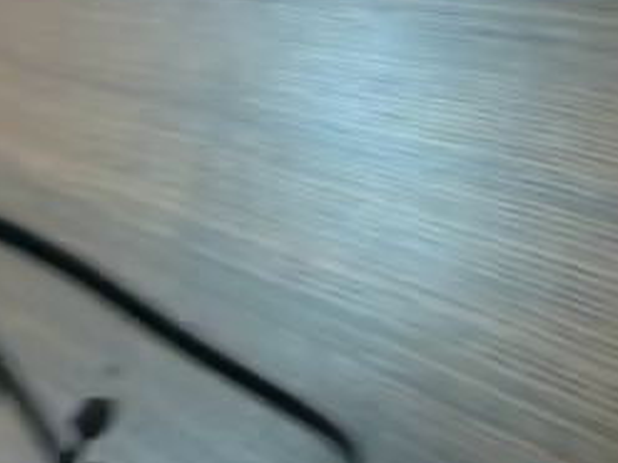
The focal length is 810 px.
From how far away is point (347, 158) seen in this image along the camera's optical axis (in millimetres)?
284

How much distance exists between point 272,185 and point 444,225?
73mm

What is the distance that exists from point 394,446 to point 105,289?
0.15 metres

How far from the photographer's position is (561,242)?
9.25 inches

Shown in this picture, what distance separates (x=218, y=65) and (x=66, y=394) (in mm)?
155

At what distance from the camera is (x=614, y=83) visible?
0.764ft

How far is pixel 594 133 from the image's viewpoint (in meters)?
0.23

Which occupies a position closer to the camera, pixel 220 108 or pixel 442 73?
pixel 442 73

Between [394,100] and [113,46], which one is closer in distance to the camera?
[394,100]

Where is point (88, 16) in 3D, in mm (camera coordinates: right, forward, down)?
(-104, 383, -102)

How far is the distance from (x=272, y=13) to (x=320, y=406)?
0.495 ft

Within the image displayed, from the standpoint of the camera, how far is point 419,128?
269 millimetres

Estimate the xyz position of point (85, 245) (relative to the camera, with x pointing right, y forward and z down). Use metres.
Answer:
(-0.098, 0.358, 0.006)

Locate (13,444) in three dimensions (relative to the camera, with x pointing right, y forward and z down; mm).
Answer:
(-132, 367, 95)

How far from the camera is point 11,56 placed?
16.35 inches

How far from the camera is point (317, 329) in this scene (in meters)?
0.28

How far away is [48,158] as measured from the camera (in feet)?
1.26

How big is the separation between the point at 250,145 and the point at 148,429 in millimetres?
118

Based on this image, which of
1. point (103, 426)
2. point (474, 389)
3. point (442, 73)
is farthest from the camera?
point (103, 426)

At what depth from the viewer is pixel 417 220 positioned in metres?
0.27

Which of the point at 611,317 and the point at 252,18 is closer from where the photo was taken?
the point at 611,317

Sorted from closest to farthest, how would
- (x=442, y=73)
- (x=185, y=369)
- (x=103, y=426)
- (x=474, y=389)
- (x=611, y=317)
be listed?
(x=611, y=317), (x=474, y=389), (x=442, y=73), (x=185, y=369), (x=103, y=426)
